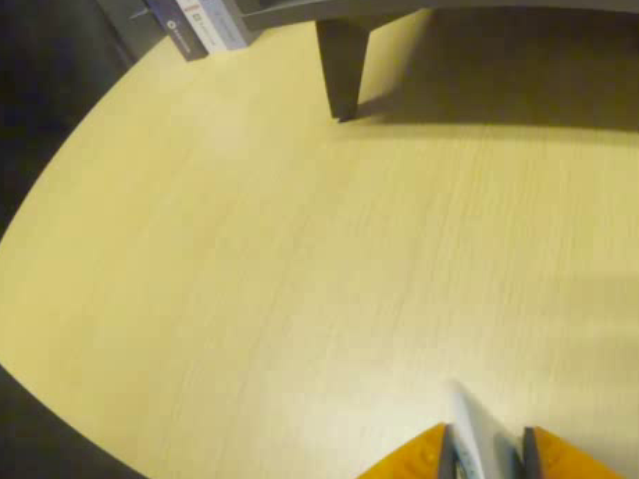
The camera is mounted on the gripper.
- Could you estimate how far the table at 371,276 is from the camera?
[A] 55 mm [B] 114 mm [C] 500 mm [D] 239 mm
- D
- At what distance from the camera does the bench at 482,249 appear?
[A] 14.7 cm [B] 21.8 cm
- B
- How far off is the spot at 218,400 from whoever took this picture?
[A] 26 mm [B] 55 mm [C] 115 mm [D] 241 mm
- D
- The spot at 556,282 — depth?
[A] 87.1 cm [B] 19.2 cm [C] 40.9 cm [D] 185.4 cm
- B
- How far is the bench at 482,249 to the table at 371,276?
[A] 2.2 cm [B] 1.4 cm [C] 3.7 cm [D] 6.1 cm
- D
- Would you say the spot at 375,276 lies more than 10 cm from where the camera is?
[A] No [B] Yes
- B
